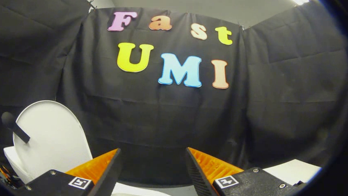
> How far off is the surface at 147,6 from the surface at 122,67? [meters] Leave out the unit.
1.890
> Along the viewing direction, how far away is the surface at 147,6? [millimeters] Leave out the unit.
1930
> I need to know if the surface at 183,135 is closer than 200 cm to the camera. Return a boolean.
True
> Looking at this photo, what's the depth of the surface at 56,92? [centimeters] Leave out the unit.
82.9
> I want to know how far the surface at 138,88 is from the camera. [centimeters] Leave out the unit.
105.8
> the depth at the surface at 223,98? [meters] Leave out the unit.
1.169
